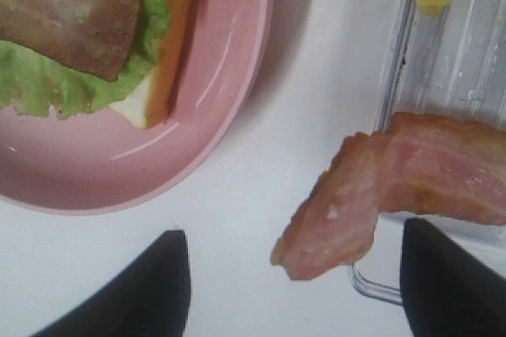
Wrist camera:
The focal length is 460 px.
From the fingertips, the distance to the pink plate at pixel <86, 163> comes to 146 mm.
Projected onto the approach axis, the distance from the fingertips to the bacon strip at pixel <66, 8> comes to 89 mm.
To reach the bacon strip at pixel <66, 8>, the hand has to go left.
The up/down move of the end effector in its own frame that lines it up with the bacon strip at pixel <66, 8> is 53 mm up.
